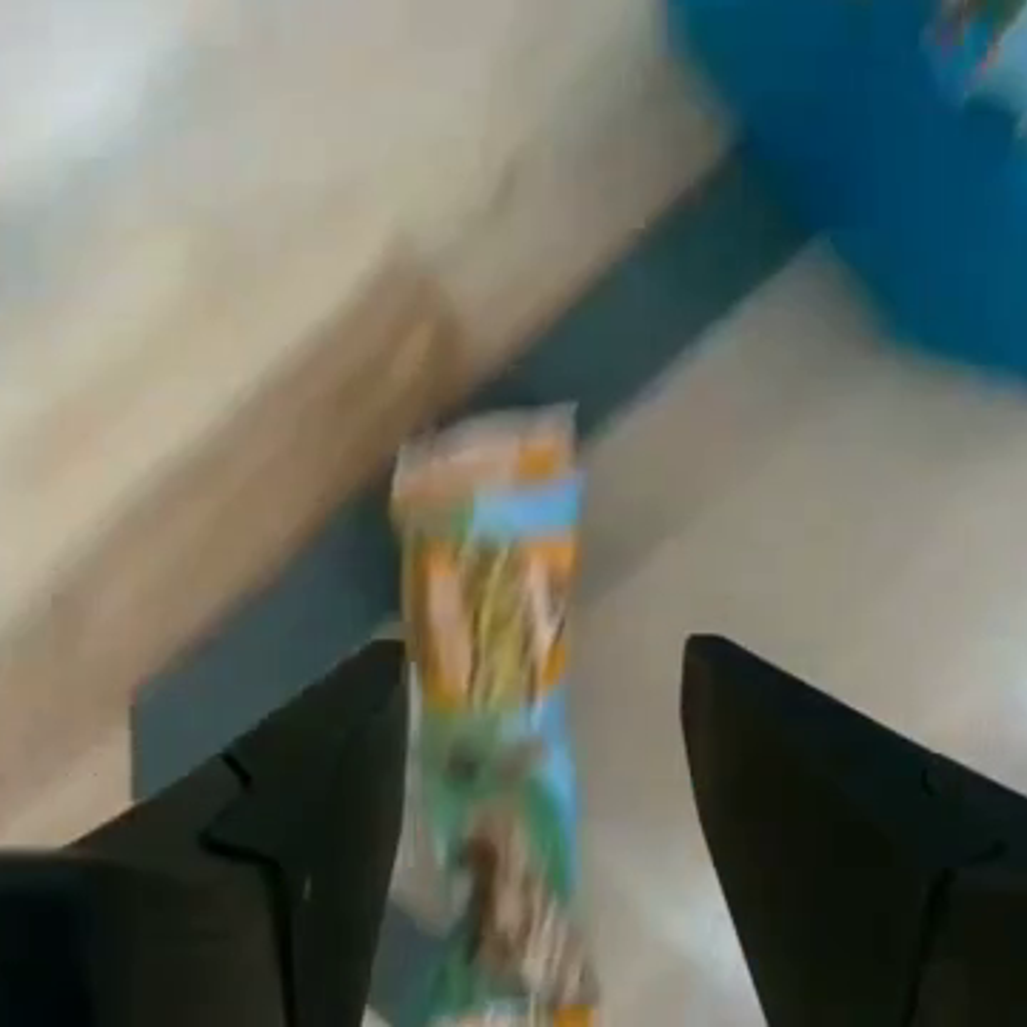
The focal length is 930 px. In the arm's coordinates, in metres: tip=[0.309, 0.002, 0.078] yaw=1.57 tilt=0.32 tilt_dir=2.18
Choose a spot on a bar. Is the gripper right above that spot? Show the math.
Bar: pixel (492, 643)
Going straight down, the gripper lands at: (430, 567)
Offset right in the image: about 0.012 m
Offset up in the image: about -0.016 m
Image right, in the arm's axes = (cos(yaw), sin(yaw)) = (cos(1.57), sin(1.57)) = (0.001, 1.000)
Image up, in the arm's axes = (-sin(yaw), cos(yaw)) = (-1.000, 0.001)
Move = offset right * image right + offset up * image up = 0.012 * (0.001, 1.000) + (-0.016) * (-1.000, 0.001) = (0.016, 0.012) m
Goal = tip + move = (0.309, 0.002) + (0.016, 0.012) = (0.325, 0.014) m
Distance to move = sqrt(0.016^2 + 0.012^2) = 0.02000 m
Lined up (within 0.02 m)? 0.02000 >= 0.02, so no
